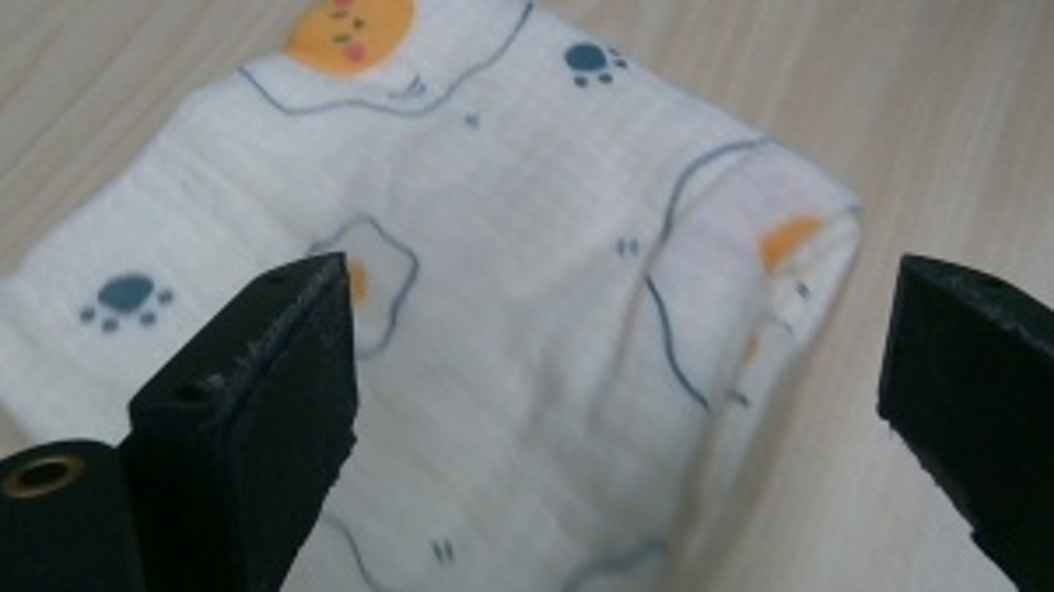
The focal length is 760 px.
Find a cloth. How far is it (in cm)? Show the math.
Position in the image: (597, 243)
Edge pixels: (201, 91), (699, 554)
Span in pixels = √((699 − 201)² + (554 − 91)²) = 680 px
Actual span ≈ 15.9 cm
Distance from the camera = focal length × actual span ÷ span in pixels = 760 × 15.9 ÷ 680 = 17.8 cm
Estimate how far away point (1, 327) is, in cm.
16.8
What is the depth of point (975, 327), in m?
0.082
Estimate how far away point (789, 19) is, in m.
0.211
